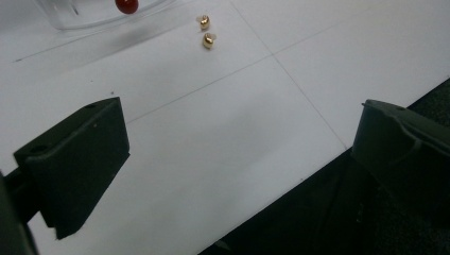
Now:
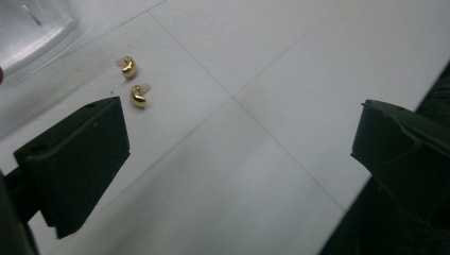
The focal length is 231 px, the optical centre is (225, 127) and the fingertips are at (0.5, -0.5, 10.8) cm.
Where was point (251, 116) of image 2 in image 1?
[283, 69]
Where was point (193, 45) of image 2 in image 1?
[250, 17]
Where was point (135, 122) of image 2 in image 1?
[202, 56]
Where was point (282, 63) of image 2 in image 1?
[315, 40]
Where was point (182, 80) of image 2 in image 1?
[238, 37]
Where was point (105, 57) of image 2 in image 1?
[190, 15]
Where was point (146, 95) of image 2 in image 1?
[213, 41]
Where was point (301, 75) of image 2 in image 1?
[329, 51]
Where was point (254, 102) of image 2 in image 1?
[288, 61]
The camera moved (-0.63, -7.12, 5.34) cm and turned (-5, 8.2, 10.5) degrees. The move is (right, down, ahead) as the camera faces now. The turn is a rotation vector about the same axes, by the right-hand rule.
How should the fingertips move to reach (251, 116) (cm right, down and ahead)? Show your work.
Same point in image 1: (283, 69)
Lens distortion: small
Without the rotation = (283, 69) rotated by (5, -8.2, -10.5) degrees = (237, 42)
Parallax in y = 42 - 116 = -74 px
Pixels from centre = 42 - 127 = -85 px
Depth = (focal length * move down - pixels from centre * move ahead) / parallax = (231 * (-7.12) - (-85) * 5.34) / (-74) = (-1644.72 - (-453.9)) / (-74) = -1190.82 / (-74) = 16.1 cm
Right of the camera = (x - centre x) * depth / focal length = (251 - 225) * 16.1 / 231 = 1.8 cm
Down from the camera = (y - centre y) * depth / focal length = (116 - 127) * 16.1 / 231 = -0.8 cm
Offset = (right, down, depth) - fingertips = (1.8, -0.8, 16.1) - (0.5, -0.5, 10.8) = (1.3, -0.3, 5.3) cm
If I closed now, would that point be between the fingertips? no
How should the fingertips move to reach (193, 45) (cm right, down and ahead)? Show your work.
Same point in image 1: (250, 17)
Lens distortion: small
Without the rotation = (250, 17) rotated by (5, -8.2, -10.5) degrees = (194, -9)
Parallax in y = -9 - 45 = -54 px
Pixels from centre = -9 - 127 = -136 px
Depth = (focal length * move down - pixels from centre * move ahead) / parallax = (231 * (-7.12) - (-136) * 5.34) / (-54) = (-1644.72 - (-726.24)) / (-54) = -918.48 / (-54) = 17.0 cm
Right of the camera = (x - centre x) * depth / focal length = (193 - 225) * 17.0 / 231 = -2.4 cm
Down from the camera = (y - centre y) * depth / focal length = (45 - 127) * 17.0 / 231 = -6.0 cm
Offset = (right, down, depth) - fingertips = (-2.4, -6.0, 17.0) - (0.5, -0.5, 10.8) = (-2.9, -5.5, 6.2) cm
If I closed now, would that point be between the fingertips? no
